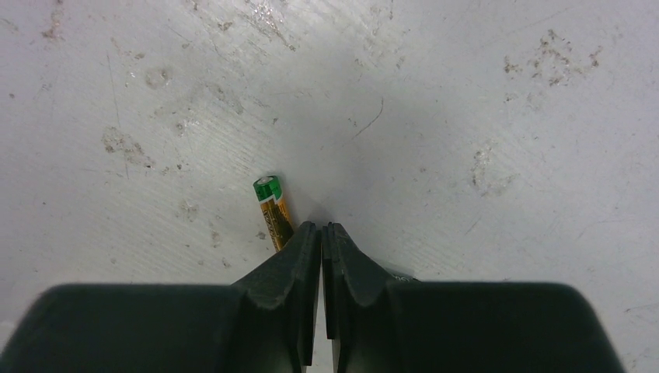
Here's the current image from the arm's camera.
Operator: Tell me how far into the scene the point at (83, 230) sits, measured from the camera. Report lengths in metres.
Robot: 0.147 metres
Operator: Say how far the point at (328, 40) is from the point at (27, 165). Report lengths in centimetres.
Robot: 13.2 centimetres
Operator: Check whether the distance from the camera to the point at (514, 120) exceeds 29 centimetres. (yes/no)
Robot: no
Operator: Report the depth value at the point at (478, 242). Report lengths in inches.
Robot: 6.1 inches
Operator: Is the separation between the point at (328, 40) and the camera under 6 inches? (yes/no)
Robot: yes
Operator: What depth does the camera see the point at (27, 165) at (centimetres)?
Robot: 13.7 centimetres
